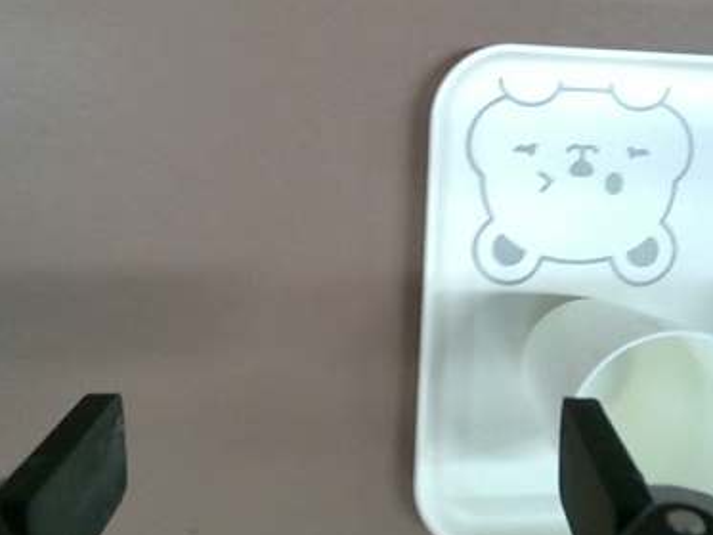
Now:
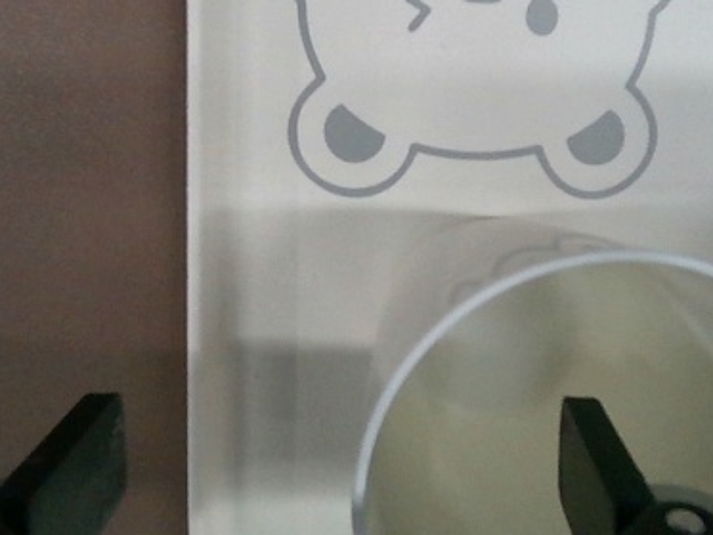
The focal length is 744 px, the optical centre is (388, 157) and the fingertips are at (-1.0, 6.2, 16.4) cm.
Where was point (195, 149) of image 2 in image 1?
[429, 261]
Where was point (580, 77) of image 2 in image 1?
[634, 217]
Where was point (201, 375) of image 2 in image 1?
[425, 385]
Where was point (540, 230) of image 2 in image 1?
[611, 306]
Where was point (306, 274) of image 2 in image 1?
[481, 328]
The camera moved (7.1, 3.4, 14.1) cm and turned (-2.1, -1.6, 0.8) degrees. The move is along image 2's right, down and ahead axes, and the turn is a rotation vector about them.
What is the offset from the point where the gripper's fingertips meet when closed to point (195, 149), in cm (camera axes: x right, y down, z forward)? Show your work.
Same point in image 1: (429, 261)
Lens distortion: small
Corrected for the turn = (429, 261) rotated by (2.1, 1.6, -0.8) degrees = (451, 233)
Disparity in x = 451 - 195 = 256 px
Pixels from centre = 451 - 388 = 63 px
Depth = (focal length * move right - pixels from centre * move ahead) / disparity = (744 * 7.1 - 63 * 14.1) / 256 = (5282.4 - 888.3) / 256 = 4394.1 / 256 = 17.2 cm
Right of the camera = (x - centre x) * depth / focal length = (195 - 388) * 17.2 / 744 = -4.5 cm
Down from the camera = (y - centre y) * depth / focal length = (149 - 157) * 17.2 / 744 = -0.2 cm
From the fingertips = (right, down, depth) - fingertips = (-4.5, -0.2, 17.2) - (-1.0, 6.2, 16.4) = (-3.5, -6.4, 0.8) cm
If I closed now, would that point be between the fingertips? no
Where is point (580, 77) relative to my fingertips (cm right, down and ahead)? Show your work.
Same point in image 1: (634, 217)
Lens distortion: small
Corrected for the turn = (634, 217) rotated by (2.1, 1.6, -0.8) degrees = (657, 186)
Disparity in y = 186 - 77 = 109 px
Pixels from centre = 186 - 157 = 29 px
Depth = (focal length * move down - pixels from centre * move ahead) / disparity = (744 * 3.4 - 29 * 14.1) / 109 = (2529.6 - 408.9) / 109 = 2120.7 / 109 = 19.5 cm
Right of the camera = (x - centre x) * depth / focal length = (580 - 388) * 19.5 / 744 = 5.0 cm
Down from the camera = (y - centre y) * depth / focal length = (77 - 157) * 19.5 / 744 = -2.1 cm
From the fingertips = (right, down, depth) - fingertips = (5.0, -2.1, 19.5) - (-1.0, 6.2, 16.4) = (6.0, -8.3, 3.1) cm
If I closed now, would that point be between the fingertips? no
